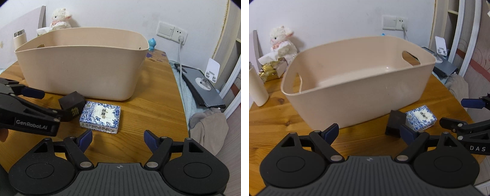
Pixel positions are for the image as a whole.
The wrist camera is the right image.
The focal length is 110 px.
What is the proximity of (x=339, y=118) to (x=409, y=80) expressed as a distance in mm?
130

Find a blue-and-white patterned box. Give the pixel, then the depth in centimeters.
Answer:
[422,117], 20.8 centimeters

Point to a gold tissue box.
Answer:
(271, 71)

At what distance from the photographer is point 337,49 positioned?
28.4cm

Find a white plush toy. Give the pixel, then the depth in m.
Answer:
(282, 43), 0.368 m

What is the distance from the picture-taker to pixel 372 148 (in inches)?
7.34

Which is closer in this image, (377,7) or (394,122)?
(394,122)

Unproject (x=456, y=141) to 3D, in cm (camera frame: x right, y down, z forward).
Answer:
(7.1, 3.6, 6.6)

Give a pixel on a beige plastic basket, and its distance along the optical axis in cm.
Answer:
(357, 93), 14.9 cm

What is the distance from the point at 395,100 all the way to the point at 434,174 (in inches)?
6.55

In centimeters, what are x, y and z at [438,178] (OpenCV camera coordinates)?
(3.4, 4.0, 3.7)

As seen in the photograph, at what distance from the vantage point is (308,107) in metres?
0.133

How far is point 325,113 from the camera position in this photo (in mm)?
153

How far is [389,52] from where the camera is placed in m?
0.338

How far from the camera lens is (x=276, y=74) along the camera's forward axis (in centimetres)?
35.2

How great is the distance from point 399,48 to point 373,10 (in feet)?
1.262

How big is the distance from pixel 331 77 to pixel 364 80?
0.735 ft

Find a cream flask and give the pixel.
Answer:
(256, 89)

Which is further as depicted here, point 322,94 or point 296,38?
point 296,38

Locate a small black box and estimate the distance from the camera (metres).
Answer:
[396, 120], 0.195 metres

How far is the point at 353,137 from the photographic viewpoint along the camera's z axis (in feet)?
0.666

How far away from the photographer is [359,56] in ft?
1.059
